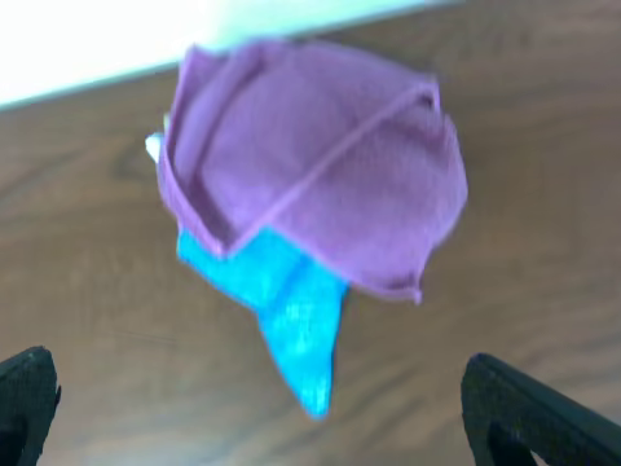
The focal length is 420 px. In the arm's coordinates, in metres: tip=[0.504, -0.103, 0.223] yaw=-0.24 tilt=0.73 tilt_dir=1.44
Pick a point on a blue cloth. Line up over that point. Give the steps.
Blue cloth: pixel (272, 277)
Spot straight below the gripper: (285, 367)
Offset right in the image ≈ -0.006 m
Offset up in the image ≈ 0.055 m
Image right, in the arm's axes = (cos(yaw), sin(yaw)) = (cos(-0.24), sin(-0.24)) = (0.971, -0.238)
Image up, in the arm's axes = (-sin(yaw), cos(yaw)) = (0.238, 0.971)
Move = offset right · image right + offset up · image up = -0.006 · (0.971, -0.238) + 0.055 · (0.238, 0.971) = (0.007, 0.055) m
New position = tip + move = (0.504, -0.103) + (0.007, 0.055) = (0.511, -0.048) m
Distance to move = √(0.007² + 0.055²) = 0.055 m
Lined up to begin with (within 0.02 m)? 0.055 ≥ 0.02, so no
